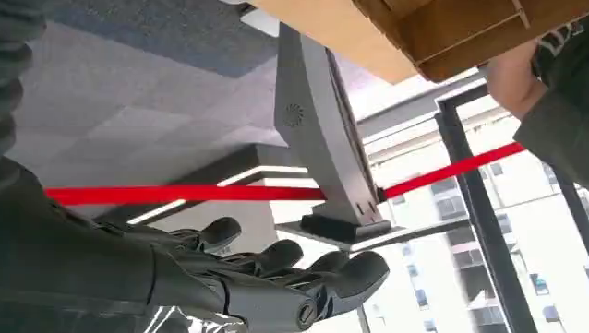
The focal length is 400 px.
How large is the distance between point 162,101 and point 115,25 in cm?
78.3

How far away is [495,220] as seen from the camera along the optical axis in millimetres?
3317

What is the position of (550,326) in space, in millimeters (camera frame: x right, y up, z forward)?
(2012, -1255, 3187)

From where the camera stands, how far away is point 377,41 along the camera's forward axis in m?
0.604

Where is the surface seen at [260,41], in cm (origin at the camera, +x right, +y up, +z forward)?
(-16.7, 61.9, 194.7)

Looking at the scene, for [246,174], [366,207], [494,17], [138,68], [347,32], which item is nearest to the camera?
[494,17]

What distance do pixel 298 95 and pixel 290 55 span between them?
0.557 feet

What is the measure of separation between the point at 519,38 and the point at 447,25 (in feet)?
0.204

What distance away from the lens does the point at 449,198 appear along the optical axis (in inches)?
143.87

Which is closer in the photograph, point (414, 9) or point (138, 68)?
point (414, 9)

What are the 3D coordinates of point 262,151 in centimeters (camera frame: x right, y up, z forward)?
(-29.1, 13.6, 361.5)

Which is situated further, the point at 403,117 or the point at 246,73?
the point at 403,117

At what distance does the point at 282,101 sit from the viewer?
1.577 meters

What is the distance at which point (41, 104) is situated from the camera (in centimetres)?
198.8

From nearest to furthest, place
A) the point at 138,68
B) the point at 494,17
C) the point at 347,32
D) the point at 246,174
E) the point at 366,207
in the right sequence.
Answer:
the point at 494,17 → the point at 347,32 → the point at 366,207 → the point at 138,68 → the point at 246,174

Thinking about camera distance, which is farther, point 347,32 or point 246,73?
point 246,73

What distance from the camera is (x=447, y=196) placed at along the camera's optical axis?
12.040 ft

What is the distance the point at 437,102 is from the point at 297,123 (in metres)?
2.368

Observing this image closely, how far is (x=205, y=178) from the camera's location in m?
3.852

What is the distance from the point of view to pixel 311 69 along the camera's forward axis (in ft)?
5.136

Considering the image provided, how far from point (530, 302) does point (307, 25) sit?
11.729ft

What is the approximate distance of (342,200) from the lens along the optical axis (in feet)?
4.633

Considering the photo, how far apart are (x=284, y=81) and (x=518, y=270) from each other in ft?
9.281
